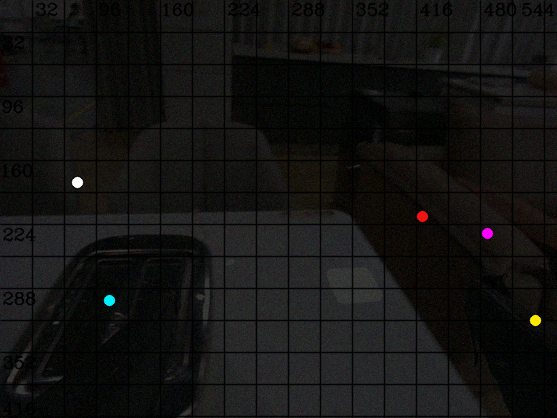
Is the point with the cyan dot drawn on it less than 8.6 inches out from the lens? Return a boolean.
False
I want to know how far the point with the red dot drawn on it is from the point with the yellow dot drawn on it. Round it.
53 inches.
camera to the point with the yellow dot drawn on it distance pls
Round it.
3 inches.
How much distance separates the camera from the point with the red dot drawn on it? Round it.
53 inches.
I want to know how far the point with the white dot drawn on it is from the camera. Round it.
36 inches.
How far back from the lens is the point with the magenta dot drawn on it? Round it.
42 inches.
